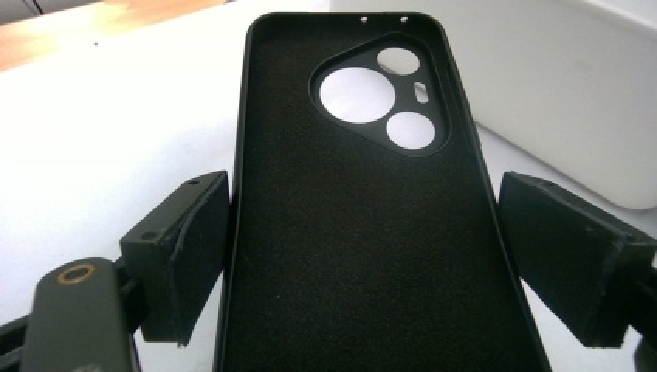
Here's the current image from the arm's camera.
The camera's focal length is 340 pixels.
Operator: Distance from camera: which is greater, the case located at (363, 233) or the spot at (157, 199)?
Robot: That would be the spot at (157, 199).
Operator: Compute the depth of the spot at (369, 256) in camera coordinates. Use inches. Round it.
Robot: It's 3 in away.
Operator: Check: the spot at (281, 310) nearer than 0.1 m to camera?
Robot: Yes
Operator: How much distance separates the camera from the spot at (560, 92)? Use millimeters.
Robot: About 189 mm from the camera.
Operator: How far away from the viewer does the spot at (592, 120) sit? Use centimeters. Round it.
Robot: I'd say 19 cm.
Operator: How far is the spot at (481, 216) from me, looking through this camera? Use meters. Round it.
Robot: It's roughly 0.09 m from the lens.
